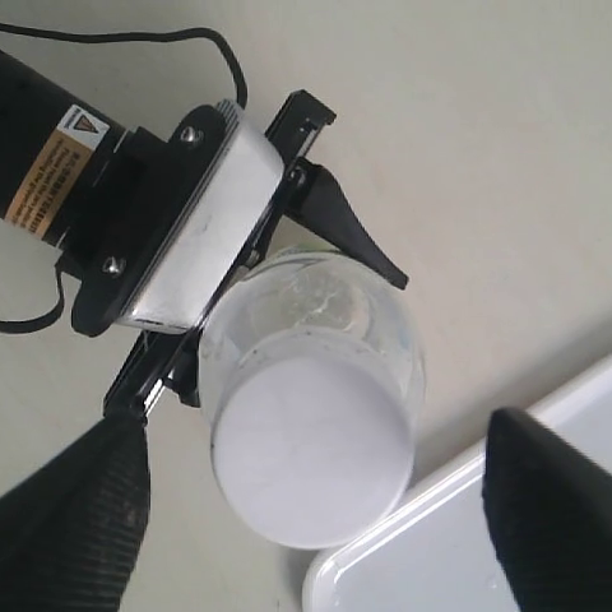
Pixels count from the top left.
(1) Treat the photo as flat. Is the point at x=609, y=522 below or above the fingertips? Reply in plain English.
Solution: In the photo, the point at x=609, y=522 is below the fingertips.
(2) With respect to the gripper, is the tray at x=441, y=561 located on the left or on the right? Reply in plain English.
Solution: Hmm, right.
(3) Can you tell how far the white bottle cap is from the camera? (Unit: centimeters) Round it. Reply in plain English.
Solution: It's 11 centimeters away.
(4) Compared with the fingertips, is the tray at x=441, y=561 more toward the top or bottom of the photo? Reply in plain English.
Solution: The tray at x=441, y=561 is closer to the bottom edge than the fingertips.
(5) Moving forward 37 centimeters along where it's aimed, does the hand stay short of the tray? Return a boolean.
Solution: false
